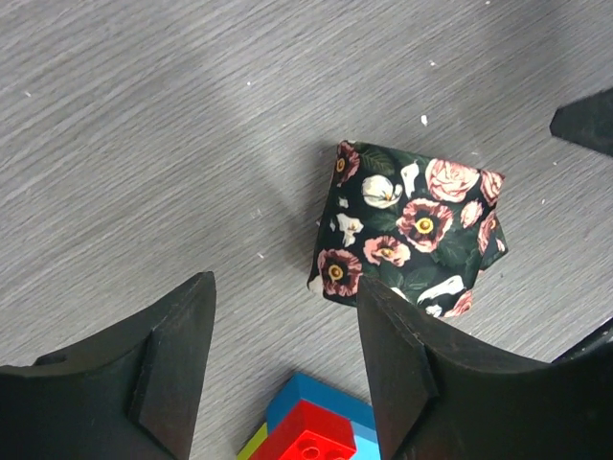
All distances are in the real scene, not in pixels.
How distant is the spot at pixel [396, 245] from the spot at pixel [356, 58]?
approx. 10.1cm

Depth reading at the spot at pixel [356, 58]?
approx. 21.0cm

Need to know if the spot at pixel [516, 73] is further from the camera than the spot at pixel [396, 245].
yes

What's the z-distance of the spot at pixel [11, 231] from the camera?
approx. 18.2cm

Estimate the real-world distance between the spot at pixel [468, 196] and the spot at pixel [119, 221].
approx. 15.8cm

